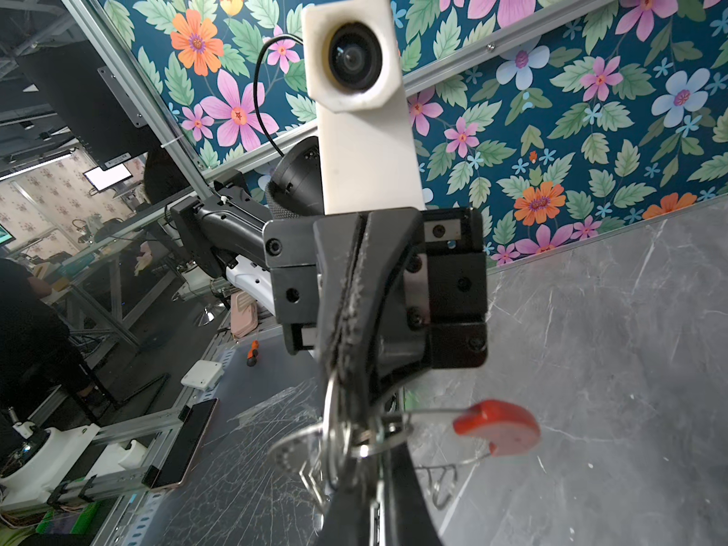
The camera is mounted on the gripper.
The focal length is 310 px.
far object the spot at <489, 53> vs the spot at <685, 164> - The spot at <685, 164>
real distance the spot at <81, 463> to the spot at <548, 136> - 119.5 centimetres
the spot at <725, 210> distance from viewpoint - 51.8 centimetres
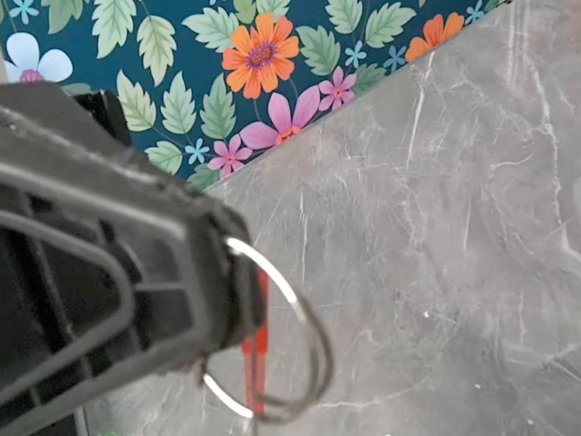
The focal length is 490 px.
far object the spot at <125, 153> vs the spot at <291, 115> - The spot at <291, 115>
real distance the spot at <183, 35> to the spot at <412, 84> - 28.0 centimetres
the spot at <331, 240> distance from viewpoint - 50.0 centimetres
